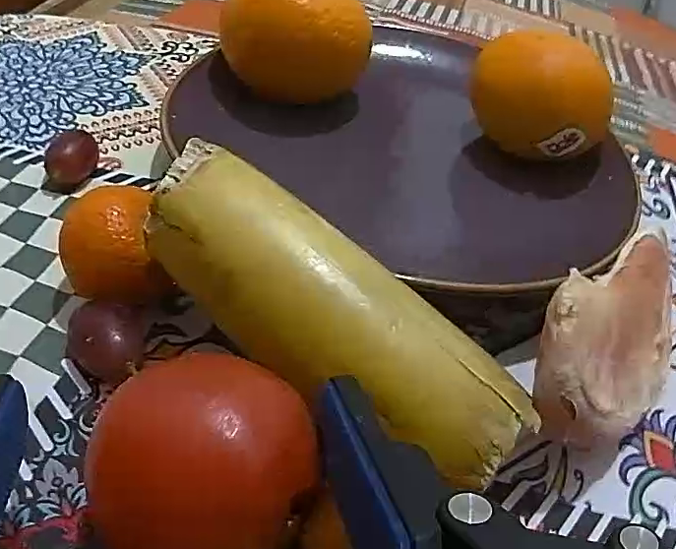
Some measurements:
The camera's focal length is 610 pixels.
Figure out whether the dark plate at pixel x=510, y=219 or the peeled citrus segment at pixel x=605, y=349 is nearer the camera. peeled citrus segment
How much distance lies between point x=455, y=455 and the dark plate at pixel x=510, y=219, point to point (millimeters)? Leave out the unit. 121
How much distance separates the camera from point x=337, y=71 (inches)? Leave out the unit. 9.4
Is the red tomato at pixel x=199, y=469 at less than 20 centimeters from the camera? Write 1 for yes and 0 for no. 1
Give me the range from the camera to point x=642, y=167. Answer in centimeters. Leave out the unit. 28.9
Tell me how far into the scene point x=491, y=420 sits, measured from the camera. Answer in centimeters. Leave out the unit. 12.6
